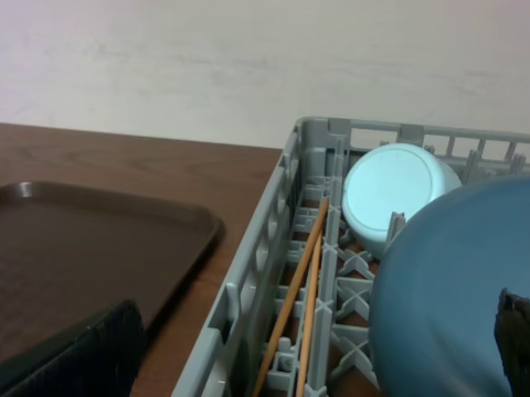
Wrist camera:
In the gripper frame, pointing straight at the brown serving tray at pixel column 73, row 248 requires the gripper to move down.
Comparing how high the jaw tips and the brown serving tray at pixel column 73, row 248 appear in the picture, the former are lower.
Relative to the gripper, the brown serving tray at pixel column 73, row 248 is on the left.
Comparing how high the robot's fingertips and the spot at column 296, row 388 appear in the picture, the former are higher.
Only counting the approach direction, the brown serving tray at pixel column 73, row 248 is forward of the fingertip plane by 0.241 m.
